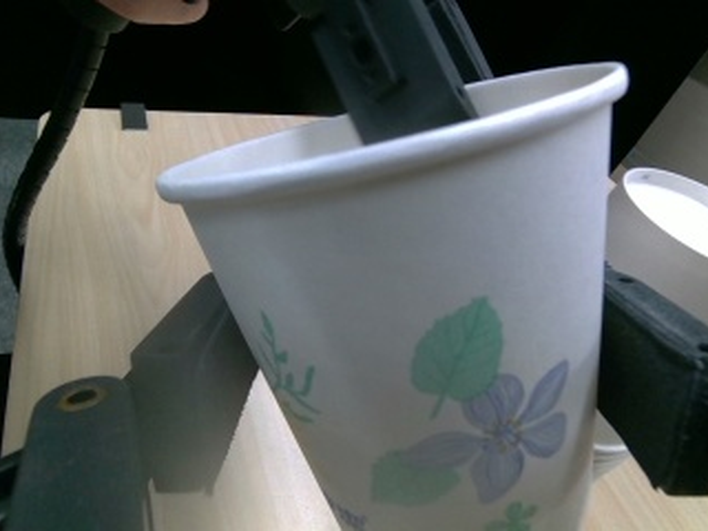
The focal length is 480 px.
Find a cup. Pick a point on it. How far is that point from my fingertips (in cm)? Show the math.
Where the fingertips would meet: pixel (411, 293), depth ≈ 11.2 cm
Cup: pixel (403, 310), depth ≈ 5.4 cm
Forward = object depth - fingertip depth = 5.4 - 11.2 = -5.8 cm
Right of the fingertips ≈ -0.5 cm
Down from the fingertips ≈ -0.1 cm
Total distance = √(forward² + right² + down²) = √((-5.8)² + (-0.5)² + (-0.1)²) = 5.8 cm
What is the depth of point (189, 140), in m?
0.437
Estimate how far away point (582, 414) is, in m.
0.074
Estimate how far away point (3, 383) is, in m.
0.354
